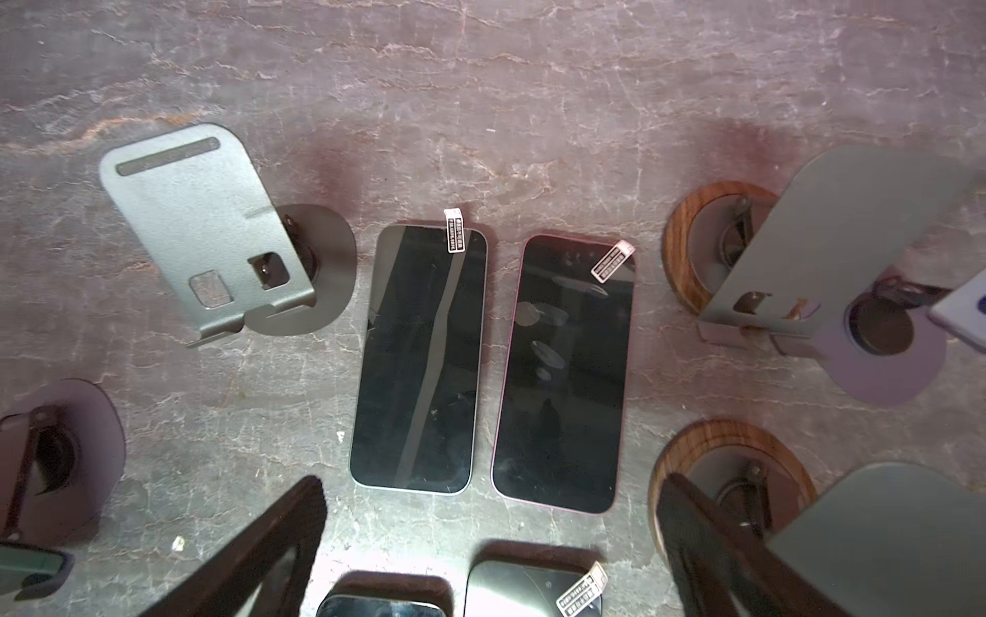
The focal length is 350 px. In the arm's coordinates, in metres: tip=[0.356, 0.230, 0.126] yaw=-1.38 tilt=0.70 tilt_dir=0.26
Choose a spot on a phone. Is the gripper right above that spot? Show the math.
Phone: at (556, 451)
Going straight down, the gripper lands at: (493, 440)
Offset right in the picture ~ 0.037 m
Offset up in the picture ~ -0.005 m
Picture right, in the arm's axes = (cos(yaw), sin(yaw)) = (cos(-1.38), sin(-1.38)) = (0.190, -0.982)
Picture up, in the arm's axes = (-sin(yaw), cos(yaw)) = (0.982, 0.190)
Move = offset right * picture right + offset up * picture up = 0.037 * (0.190, -0.982) + (-0.005) * (0.982, 0.190) = (0.002, -0.037) m
New position = tip + move = (0.356, 0.230) + (0.002, -0.037) = (0.358, 0.193) m
Length of the move = sqrt(0.002**2 + (-0.037)**2) = 0.037 m
Lined up (within 0.02 m)? 0.037 >= 0.02, so no
